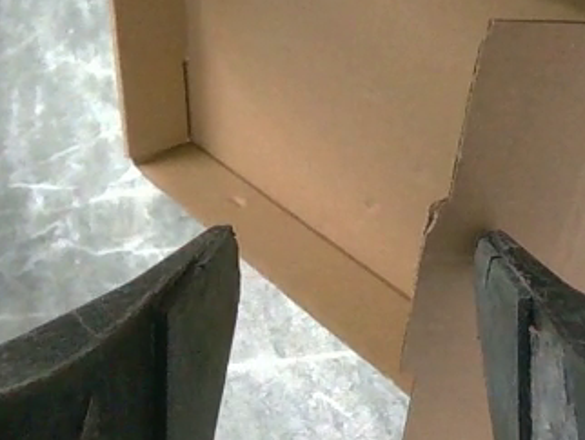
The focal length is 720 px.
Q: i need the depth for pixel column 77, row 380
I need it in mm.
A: Seen from the camera, pixel column 77, row 380 lies at a depth of 78 millimetres.
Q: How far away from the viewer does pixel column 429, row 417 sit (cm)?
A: From the viewpoint of this photo, pixel column 429, row 417 is 17.5 centimetres away.
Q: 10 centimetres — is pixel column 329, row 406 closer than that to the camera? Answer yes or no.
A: No.
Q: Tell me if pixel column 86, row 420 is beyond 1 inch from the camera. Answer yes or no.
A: Yes.
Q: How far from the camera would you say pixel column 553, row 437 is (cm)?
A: Looking through the camera, pixel column 553, row 437 is about 7.0 centimetres away.
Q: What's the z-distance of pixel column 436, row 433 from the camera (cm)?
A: Pixel column 436, row 433 sits 17.9 centimetres from the camera.
